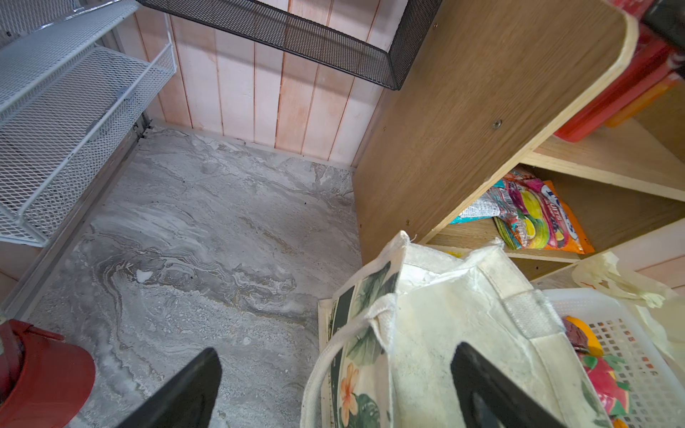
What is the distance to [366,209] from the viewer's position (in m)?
0.480

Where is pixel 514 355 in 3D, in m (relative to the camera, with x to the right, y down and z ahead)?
(0.171, 0.120, 0.229)

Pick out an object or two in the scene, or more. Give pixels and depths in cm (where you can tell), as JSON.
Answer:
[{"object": "multicoloured candy packet", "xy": [537, 214], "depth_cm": 36.4}, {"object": "cream tote", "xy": [444, 315], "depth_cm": 24.5}, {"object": "red pencil pot", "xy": [44, 377]}]

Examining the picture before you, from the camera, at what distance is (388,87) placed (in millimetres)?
333

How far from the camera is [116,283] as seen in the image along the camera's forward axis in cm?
34.4

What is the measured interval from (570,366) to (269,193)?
18.75 inches

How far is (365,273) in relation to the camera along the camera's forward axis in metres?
0.247

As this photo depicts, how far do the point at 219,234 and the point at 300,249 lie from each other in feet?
0.476

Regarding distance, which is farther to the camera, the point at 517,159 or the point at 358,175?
the point at 358,175

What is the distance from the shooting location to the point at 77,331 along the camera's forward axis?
1.006ft

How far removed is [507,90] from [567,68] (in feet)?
0.145

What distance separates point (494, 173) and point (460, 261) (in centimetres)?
7.9

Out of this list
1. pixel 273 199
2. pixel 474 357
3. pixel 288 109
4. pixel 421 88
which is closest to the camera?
pixel 474 357

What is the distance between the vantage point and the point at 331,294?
42.4cm

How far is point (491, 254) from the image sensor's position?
0.781 feet

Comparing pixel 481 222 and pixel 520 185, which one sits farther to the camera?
pixel 520 185

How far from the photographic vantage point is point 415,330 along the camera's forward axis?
0.236 meters

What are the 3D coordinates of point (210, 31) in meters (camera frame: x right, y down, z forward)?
(-0.216, -0.307, 0.414)
